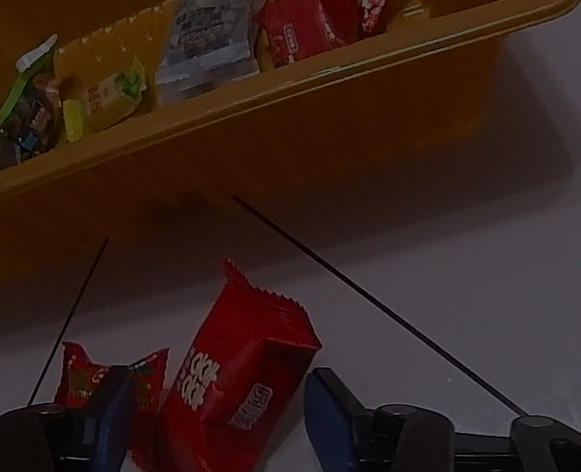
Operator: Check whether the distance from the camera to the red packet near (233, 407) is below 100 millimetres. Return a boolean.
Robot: false
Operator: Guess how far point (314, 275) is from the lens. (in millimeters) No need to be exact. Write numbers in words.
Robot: two hundred eight millimetres
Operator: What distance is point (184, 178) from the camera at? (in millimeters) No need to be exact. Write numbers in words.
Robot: two hundred eleven millimetres
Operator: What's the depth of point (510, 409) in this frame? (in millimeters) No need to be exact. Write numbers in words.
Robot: one hundred sixty-three millimetres
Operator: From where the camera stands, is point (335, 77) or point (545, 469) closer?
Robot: point (545, 469)
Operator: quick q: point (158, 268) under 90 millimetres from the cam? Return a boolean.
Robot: false
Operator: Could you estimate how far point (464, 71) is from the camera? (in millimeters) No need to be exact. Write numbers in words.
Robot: one hundred eighty-six millimetres
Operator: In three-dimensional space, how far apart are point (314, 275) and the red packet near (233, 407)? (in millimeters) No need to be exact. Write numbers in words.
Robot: sixty-three millimetres
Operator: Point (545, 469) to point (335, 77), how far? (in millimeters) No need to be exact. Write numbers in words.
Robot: one hundred twelve millimetres
